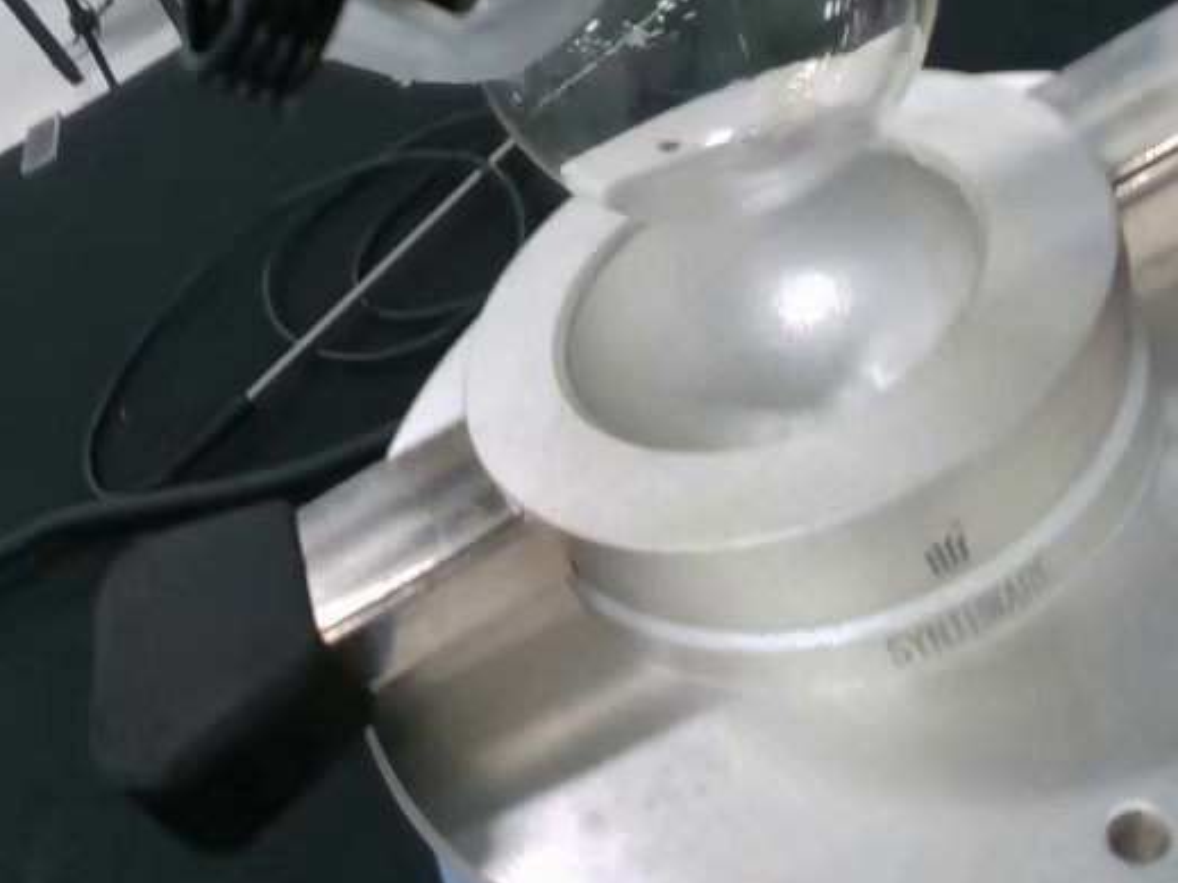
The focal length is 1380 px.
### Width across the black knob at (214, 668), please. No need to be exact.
0.03 metres, roughly.

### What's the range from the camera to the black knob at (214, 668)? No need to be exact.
Its depth is about 0.17 metres.

